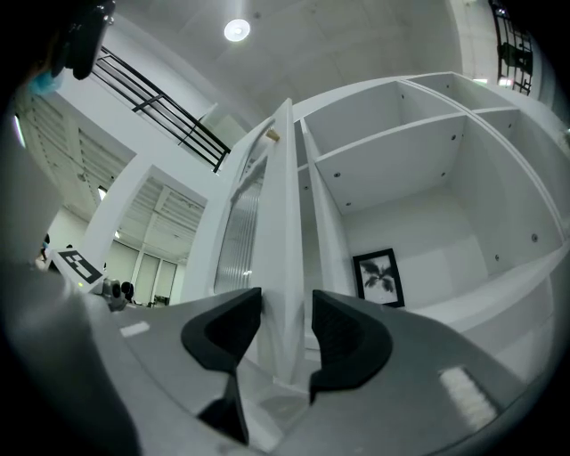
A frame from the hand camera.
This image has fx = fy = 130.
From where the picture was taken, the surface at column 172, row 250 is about 144.6in away.
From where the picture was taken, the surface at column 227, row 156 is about 83.8in away.
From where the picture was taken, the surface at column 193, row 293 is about 32.4in away.
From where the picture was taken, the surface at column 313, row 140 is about 16.1in away.
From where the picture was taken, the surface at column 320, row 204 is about 8.4in away.
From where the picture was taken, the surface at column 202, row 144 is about 69.6in away.
